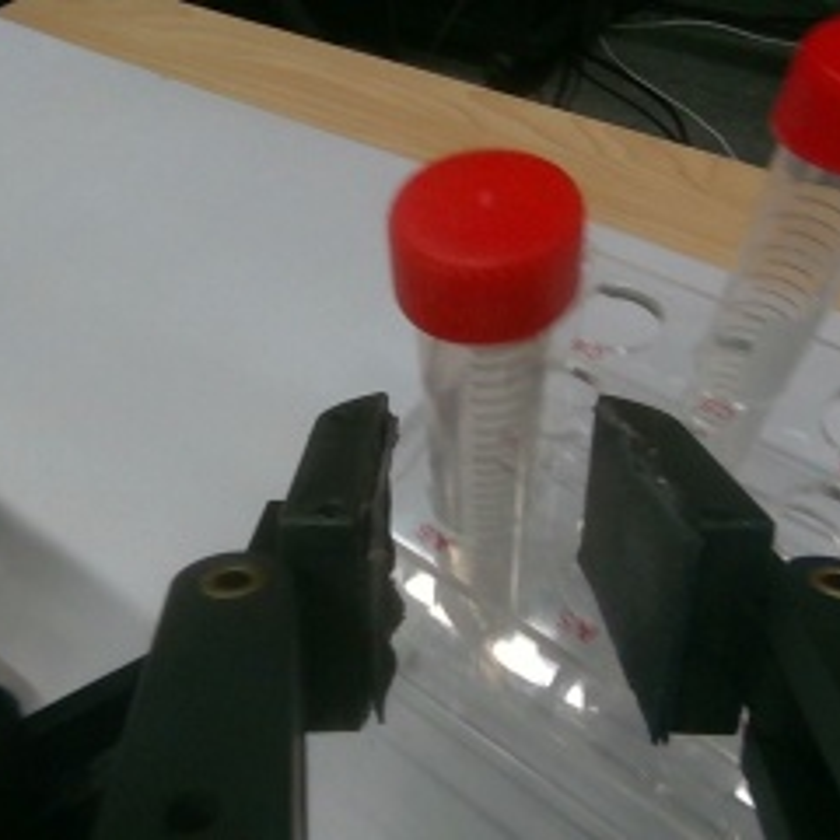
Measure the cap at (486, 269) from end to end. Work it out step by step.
Actual size: about 2.0 cm
Edge pixels: (486, 152), (486, 341)
Size in the image = 341 - 152 = 189 px
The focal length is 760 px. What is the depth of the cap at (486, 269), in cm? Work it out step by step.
Distance from the camera = focal length * actual size / size in the image = 760 * 2.0 / 189 = 8.0 cm
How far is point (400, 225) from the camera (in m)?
0.078
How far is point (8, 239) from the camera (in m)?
0.291
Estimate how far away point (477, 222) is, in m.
0.076
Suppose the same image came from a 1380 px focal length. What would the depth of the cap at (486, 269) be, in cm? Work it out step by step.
Distance from the camera = focal length * actual size / size in the image = 1380 * 2.0 / 189 = 14.6 cm
